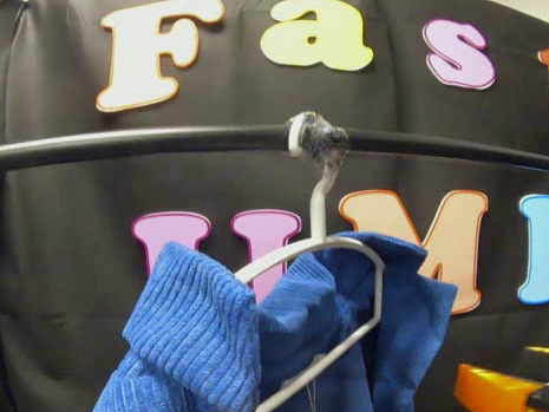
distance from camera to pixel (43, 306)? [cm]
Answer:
about 60.6 cm
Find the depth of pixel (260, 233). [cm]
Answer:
about 65.8 cm
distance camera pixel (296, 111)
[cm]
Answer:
about 69.2 cm
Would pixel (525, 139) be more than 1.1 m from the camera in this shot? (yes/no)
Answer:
no
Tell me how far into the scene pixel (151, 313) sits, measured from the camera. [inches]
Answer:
about 5.1 in
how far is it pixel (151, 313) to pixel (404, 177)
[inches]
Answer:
about 24.7 in
